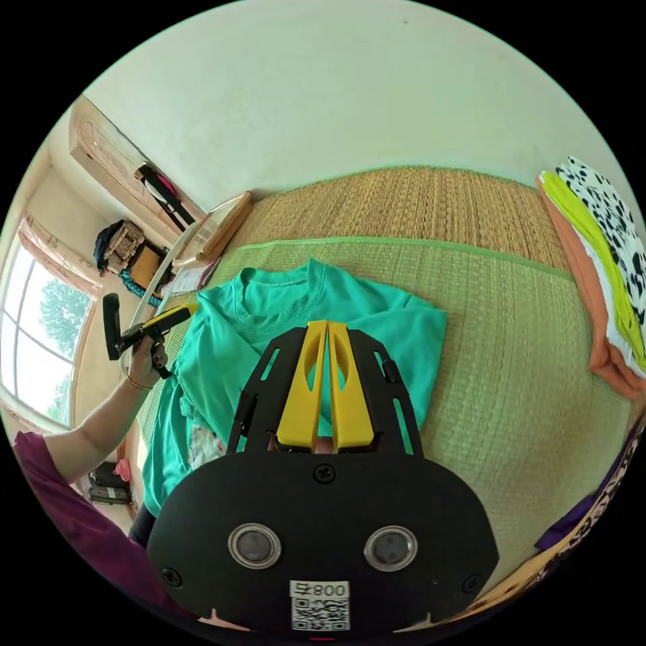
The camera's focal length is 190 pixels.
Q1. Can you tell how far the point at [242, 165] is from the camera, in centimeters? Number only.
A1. 47.7

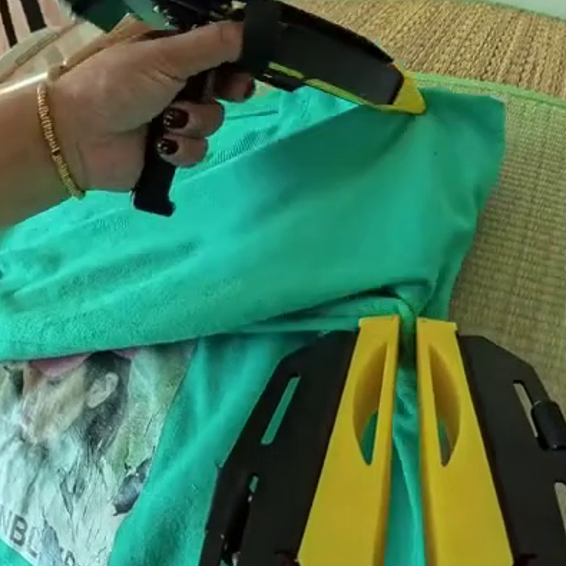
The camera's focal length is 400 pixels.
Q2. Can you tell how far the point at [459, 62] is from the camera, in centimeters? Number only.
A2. 39.1

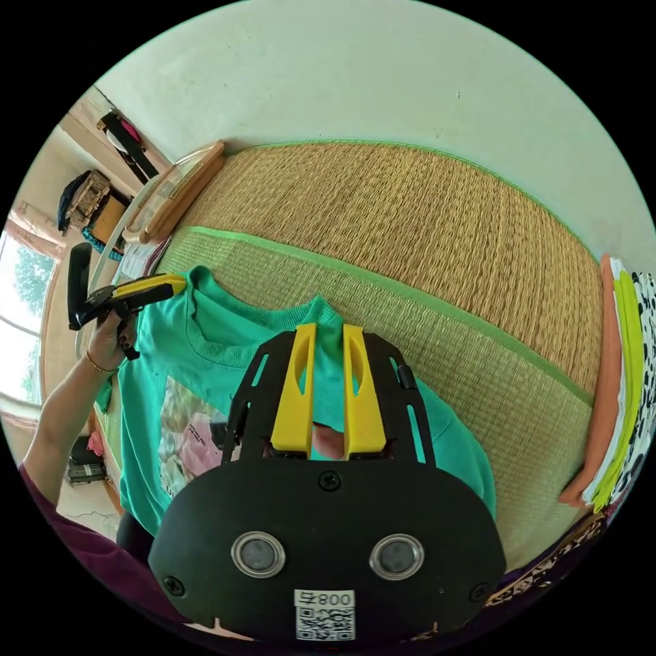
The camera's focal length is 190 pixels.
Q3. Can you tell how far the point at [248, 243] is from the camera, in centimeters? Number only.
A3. 24.7

